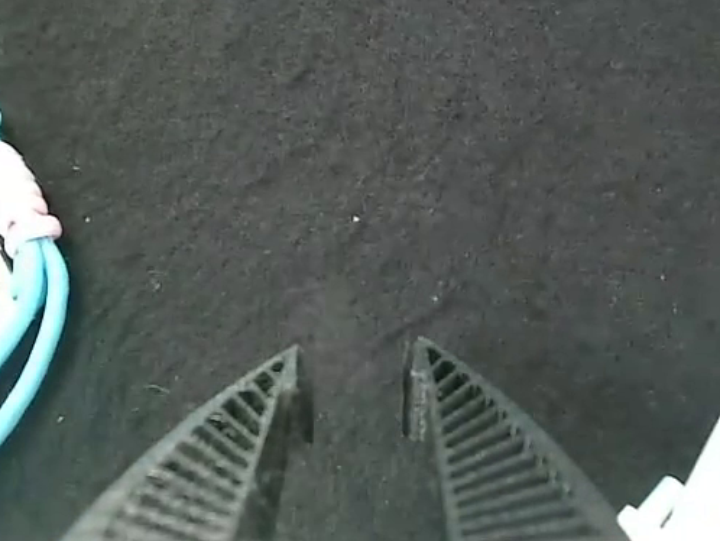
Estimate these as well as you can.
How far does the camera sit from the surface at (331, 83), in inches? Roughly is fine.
8
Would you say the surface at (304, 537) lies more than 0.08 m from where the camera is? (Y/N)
Y
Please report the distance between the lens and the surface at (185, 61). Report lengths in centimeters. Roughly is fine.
21
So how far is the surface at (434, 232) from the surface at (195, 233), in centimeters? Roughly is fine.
7
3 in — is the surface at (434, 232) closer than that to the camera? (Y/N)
N
